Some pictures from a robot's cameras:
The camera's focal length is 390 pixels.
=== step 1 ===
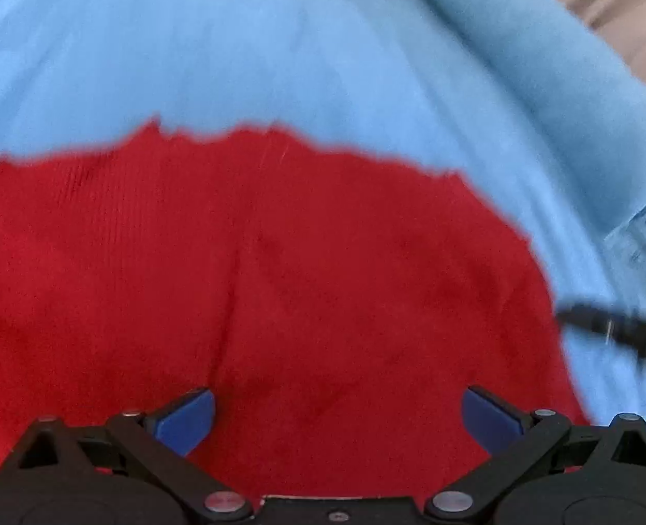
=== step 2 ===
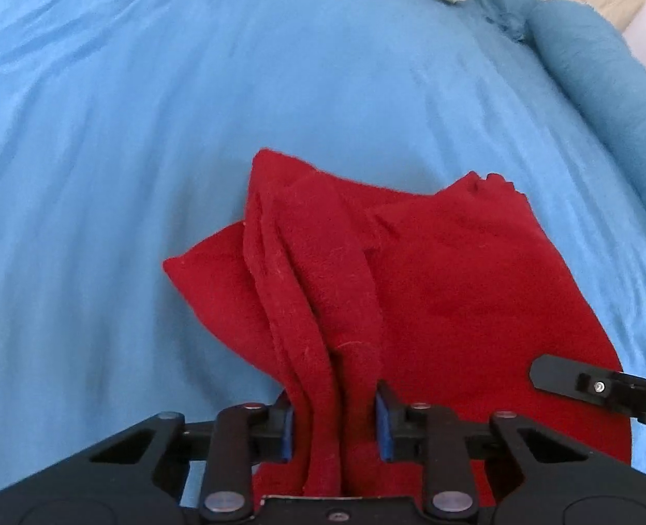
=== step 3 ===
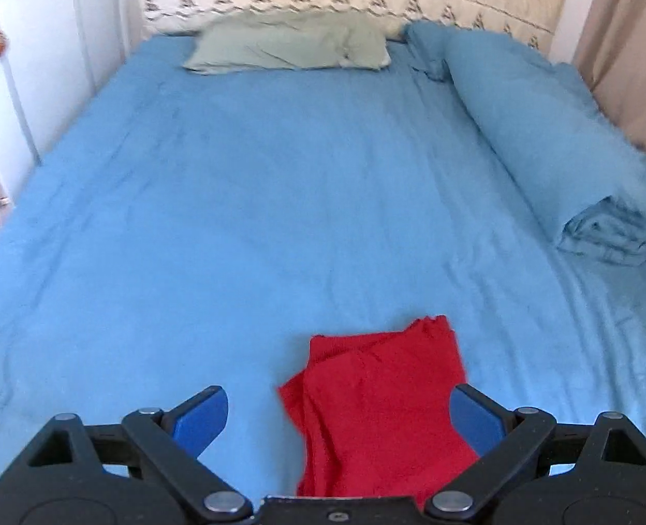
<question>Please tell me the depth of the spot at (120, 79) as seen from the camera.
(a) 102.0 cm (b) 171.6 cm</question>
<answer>a</answer>
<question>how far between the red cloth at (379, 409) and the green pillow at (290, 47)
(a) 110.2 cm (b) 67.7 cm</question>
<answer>a</answer>
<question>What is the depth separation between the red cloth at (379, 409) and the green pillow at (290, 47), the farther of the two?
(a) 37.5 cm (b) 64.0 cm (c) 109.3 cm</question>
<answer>b</answer>
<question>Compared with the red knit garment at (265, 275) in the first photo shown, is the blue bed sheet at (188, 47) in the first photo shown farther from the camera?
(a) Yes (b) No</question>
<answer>a</answer>
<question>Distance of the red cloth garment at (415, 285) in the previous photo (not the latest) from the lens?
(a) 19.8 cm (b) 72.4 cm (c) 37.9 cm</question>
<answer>a</answer>
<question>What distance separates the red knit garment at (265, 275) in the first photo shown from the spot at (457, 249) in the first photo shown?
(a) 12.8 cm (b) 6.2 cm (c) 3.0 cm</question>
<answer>a</answer>
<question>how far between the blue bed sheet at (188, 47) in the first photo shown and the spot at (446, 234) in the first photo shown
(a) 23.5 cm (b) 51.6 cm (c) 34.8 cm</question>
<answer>a</answer>
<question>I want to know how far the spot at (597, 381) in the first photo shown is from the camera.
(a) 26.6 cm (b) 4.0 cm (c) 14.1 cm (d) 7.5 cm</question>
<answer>a</answer>
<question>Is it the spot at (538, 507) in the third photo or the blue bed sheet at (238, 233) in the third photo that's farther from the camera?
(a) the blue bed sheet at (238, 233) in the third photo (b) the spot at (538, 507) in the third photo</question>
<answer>a</answer>
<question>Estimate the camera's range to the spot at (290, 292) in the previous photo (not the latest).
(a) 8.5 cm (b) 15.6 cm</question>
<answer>b</answer>
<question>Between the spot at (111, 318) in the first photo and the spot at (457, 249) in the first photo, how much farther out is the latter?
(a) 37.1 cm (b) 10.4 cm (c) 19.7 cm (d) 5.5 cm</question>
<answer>b</answer>
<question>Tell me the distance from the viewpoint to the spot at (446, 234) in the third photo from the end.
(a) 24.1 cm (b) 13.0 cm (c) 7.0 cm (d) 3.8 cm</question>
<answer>a</answer>
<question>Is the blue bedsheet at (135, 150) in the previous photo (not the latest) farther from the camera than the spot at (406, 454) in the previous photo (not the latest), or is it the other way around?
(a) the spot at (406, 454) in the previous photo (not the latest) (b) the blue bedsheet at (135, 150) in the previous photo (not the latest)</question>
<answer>b</answer>
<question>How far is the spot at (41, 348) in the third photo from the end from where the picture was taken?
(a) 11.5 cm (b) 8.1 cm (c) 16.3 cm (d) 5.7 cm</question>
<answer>a</answer>
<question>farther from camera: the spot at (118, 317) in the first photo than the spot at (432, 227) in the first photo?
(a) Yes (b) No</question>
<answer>b</answer>
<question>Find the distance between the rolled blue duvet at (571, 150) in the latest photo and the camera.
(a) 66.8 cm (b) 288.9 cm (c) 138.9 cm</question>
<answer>a</answer>
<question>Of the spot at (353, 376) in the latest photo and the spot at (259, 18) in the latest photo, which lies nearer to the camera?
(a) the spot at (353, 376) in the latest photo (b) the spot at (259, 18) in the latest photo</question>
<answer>a</answer>
